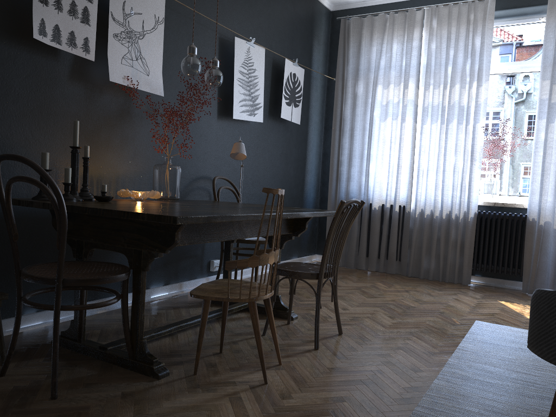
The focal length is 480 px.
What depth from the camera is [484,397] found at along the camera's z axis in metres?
2.08

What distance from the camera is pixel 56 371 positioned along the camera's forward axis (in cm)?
185

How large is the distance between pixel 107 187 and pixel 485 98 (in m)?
3.62

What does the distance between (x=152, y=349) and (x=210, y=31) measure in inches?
99.6

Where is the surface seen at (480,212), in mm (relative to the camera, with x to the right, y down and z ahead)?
(1996, -36, 4738)

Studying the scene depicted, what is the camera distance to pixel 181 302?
11.2 ft

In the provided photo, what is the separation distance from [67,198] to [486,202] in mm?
3958

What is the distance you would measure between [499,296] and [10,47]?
4145mm

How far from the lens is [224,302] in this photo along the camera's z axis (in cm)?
238

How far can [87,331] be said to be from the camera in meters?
2.65

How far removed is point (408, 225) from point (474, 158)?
930 mm

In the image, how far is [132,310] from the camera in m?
2.16

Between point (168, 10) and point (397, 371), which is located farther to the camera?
point (168, 10)

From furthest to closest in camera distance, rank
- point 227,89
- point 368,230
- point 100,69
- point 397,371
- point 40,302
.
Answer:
point 368,230
point 227,89
point 100,69
point 40,302
point 397,371

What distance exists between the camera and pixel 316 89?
547 cm

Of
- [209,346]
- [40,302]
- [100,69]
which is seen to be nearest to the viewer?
[209,346]

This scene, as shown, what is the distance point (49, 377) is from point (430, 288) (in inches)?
135

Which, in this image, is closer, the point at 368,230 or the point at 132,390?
the point at 132,390

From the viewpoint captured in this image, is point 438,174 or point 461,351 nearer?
point 461,351

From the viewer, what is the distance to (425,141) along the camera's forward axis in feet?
16.2

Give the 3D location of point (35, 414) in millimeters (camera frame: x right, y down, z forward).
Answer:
(-860, 703, 1707)

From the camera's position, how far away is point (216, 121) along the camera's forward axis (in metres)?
3.95

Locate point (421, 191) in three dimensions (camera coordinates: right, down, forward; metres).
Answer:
(1.48, -0.25, 4.98)
